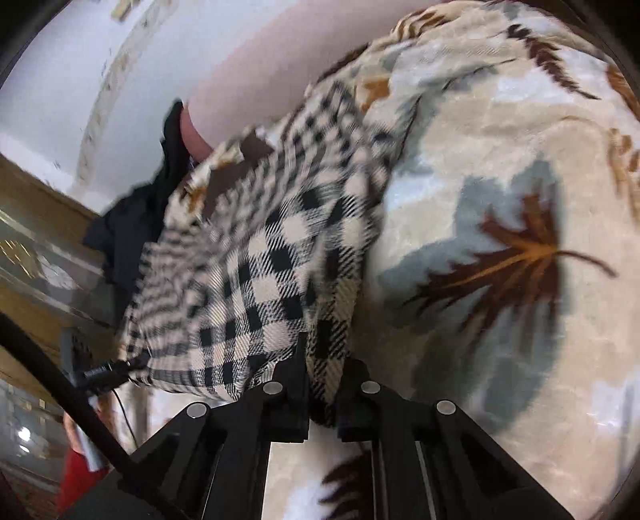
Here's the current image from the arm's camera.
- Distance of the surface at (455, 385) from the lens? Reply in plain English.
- Measured from the camera, the surface at (455, 385) is 101mm away.
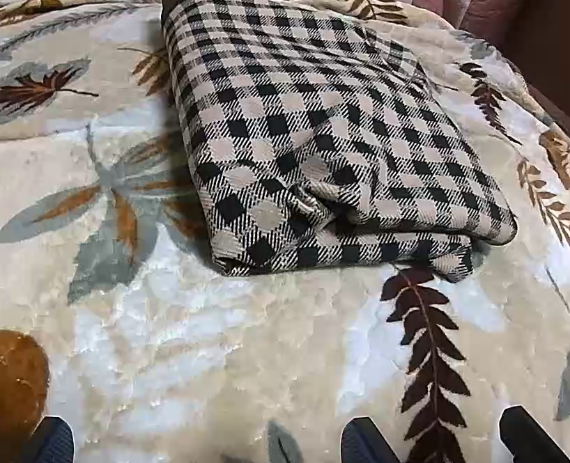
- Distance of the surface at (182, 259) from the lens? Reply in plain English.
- Measured from the camera, the surface at (182, 259) is 230mm away.
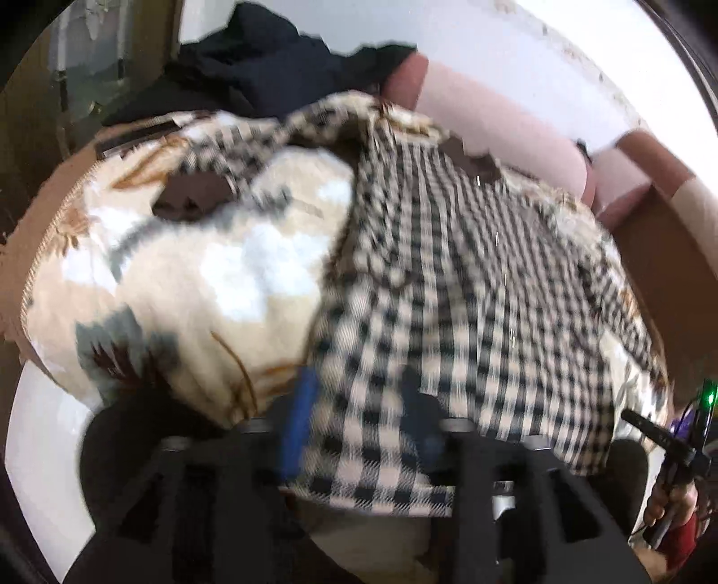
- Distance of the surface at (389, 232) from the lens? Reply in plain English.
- Measured from the camera, the surface at (389, 232) is 322mm away.
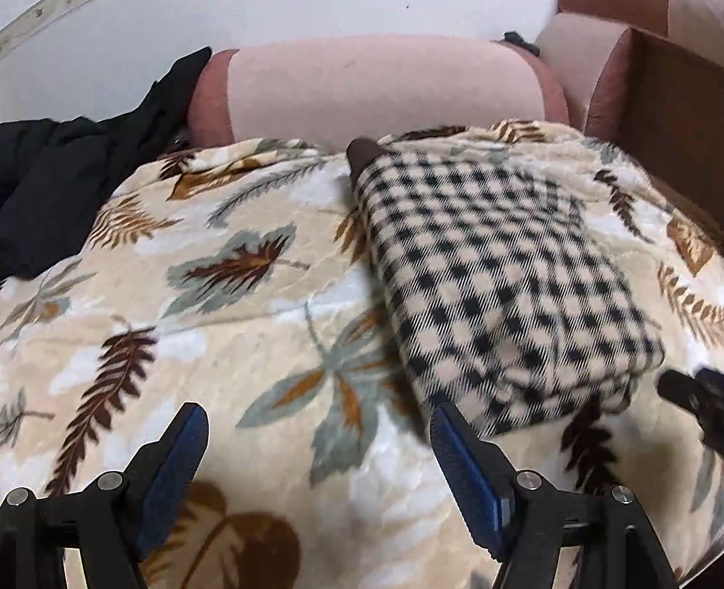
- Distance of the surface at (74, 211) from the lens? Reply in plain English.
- Measured from the camera, the surface at (74, 211) is 397mm away.
